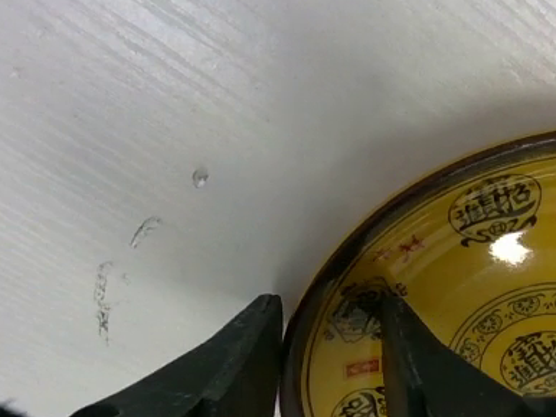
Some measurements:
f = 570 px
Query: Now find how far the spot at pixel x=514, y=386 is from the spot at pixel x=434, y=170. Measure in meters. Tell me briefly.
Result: Close to 0.065 m.
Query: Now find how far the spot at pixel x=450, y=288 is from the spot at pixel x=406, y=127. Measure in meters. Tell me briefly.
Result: 0.040 m or so.
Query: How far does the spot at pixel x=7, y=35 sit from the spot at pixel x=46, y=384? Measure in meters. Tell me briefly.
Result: Close to 0.101 m.
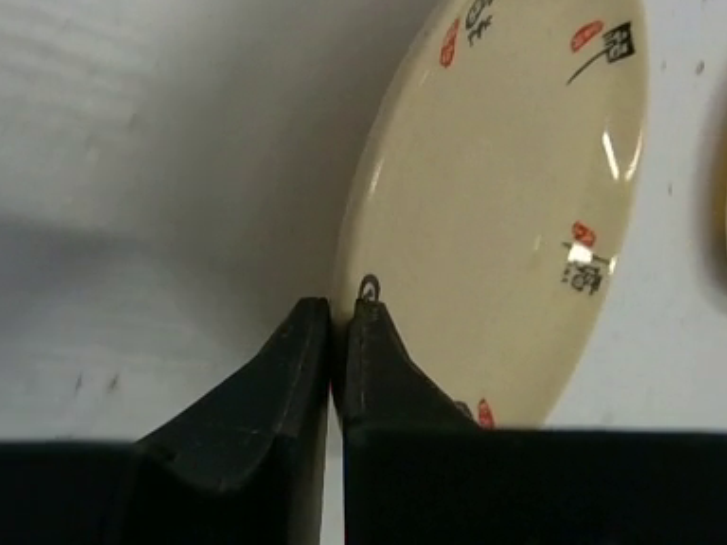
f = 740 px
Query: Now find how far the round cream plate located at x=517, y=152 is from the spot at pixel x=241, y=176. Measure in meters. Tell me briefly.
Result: Close to 0.078 m.
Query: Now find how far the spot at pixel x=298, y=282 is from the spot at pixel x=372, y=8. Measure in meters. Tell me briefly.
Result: 0.070 m or so.
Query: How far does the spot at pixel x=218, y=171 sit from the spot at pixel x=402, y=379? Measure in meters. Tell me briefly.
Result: Close to 0.084 m.
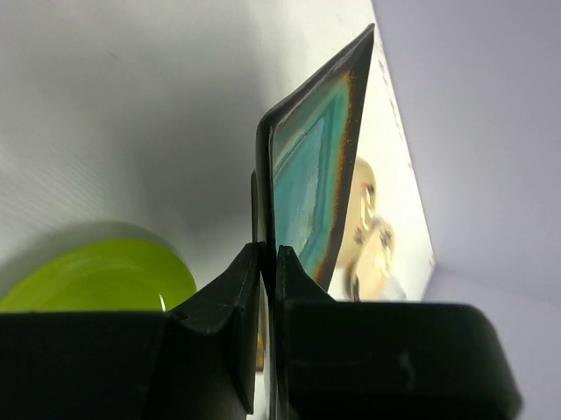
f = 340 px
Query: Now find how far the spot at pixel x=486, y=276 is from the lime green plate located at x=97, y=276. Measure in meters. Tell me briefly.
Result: Close to 0.957 m.
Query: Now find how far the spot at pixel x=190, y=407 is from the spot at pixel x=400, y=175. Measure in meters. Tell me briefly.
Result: 0.610 m or so.
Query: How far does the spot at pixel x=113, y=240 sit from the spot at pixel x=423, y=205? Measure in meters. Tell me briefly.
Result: Close to 0.689 m.
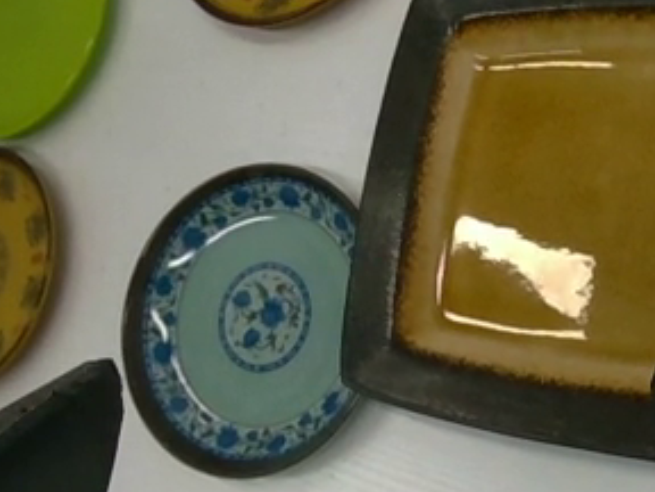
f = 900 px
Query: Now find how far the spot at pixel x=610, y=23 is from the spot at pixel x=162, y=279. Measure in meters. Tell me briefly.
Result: Close to 0.252 m.
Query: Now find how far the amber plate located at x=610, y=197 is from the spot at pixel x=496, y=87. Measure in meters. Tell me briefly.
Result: 0.073 m or so.
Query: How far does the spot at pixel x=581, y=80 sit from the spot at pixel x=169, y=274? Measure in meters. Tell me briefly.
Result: Close to 0.227 m.
